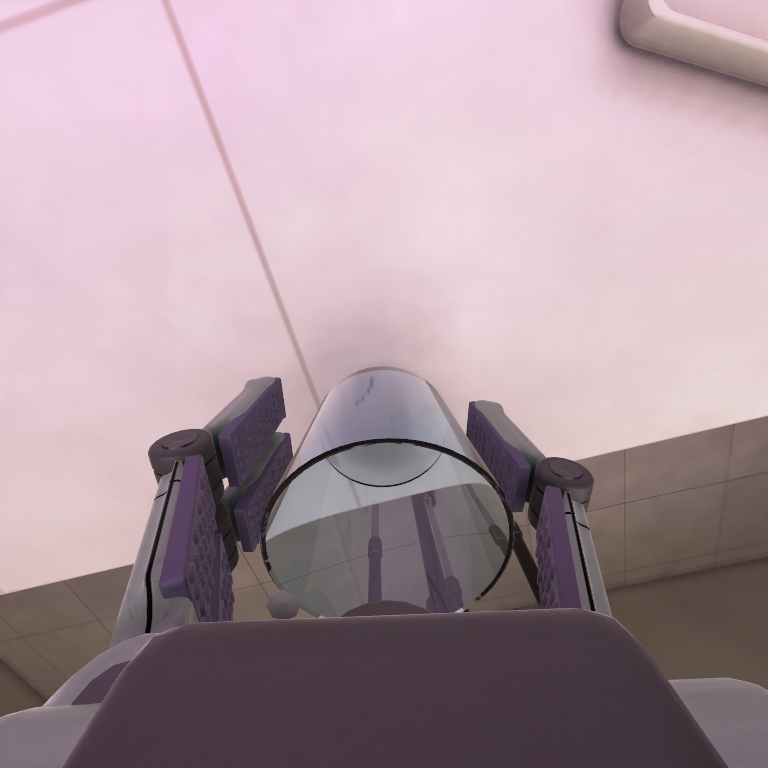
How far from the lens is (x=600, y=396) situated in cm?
21.1

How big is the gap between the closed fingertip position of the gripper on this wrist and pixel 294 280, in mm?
106

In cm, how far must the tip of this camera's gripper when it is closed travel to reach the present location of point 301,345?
9.1

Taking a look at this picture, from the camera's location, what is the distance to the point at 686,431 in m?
0.223

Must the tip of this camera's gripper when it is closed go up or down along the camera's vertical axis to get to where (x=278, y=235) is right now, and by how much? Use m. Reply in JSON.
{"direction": "up", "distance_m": 0.101}

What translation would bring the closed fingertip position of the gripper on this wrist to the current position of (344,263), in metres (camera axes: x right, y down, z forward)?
(-0.020, -0.088, 0.047)

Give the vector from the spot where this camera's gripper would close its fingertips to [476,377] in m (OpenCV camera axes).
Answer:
(0.061, -0.026, 0.074)

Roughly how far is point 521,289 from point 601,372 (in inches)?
3.08

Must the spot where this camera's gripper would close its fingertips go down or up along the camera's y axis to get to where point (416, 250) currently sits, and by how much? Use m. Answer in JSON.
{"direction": "up", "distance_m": 0.095}

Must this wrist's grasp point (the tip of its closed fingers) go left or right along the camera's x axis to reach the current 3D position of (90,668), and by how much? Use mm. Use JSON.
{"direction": "left", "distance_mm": 33}

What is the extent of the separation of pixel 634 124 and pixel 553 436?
0.576 ft

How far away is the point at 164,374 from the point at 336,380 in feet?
0.346

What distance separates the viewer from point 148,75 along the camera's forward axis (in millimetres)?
148

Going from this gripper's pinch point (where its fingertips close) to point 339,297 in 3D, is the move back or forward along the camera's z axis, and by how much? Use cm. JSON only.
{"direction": "forward", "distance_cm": 5.4}

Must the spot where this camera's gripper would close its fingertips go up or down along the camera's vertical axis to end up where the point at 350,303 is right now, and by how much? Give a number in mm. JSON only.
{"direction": "up", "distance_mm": 68}

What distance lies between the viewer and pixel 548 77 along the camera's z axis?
0.497 feet

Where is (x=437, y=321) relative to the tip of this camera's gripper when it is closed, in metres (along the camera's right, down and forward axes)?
(0.034, -0.059, 0.060)

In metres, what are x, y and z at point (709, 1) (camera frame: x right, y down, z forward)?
(0.142, -0.167, 0.140)

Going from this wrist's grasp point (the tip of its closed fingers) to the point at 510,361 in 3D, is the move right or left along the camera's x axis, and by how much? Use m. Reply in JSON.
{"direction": "right", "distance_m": 0.081}

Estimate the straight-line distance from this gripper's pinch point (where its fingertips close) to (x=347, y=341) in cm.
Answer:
8.1
